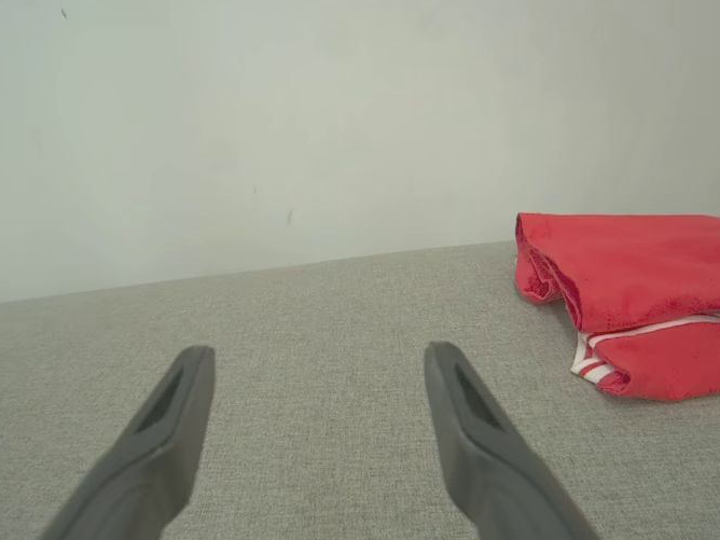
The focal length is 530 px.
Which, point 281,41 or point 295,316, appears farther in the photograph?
point 281,41

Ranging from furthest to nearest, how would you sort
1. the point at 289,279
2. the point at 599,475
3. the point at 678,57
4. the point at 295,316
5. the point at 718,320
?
the point at 678,57, the point at 289,279, the point at 295,316, the point at 718,320, the point at 599,475

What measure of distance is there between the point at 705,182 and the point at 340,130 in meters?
0.392

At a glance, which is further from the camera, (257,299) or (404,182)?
(404,182)

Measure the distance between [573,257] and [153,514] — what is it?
29.9 cm

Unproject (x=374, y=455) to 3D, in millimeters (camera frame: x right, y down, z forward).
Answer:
(7, 84, 231)

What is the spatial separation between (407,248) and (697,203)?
31.4 cm

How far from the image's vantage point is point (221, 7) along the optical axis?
0.553 meters

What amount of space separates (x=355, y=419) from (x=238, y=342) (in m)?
0.116

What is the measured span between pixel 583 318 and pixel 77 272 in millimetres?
609

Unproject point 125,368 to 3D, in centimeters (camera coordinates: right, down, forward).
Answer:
(-15.0, 6.2, 32.7)

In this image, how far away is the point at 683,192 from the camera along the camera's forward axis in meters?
0.590

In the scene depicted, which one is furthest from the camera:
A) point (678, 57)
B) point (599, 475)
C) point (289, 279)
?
point (678, 57)

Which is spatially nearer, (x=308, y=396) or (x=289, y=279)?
(x=308, y=396)

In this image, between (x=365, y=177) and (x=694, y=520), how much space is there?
47.3cm

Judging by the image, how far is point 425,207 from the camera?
611 millimetres

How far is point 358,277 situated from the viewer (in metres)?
0.419

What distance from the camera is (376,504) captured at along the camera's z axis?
0.678 ft

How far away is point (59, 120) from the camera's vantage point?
59.7cm

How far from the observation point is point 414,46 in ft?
1.830

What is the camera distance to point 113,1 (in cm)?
55.6

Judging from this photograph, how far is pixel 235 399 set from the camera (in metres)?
0.280

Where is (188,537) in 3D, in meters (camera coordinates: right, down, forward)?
(-0.071, 0.110, 0.202)
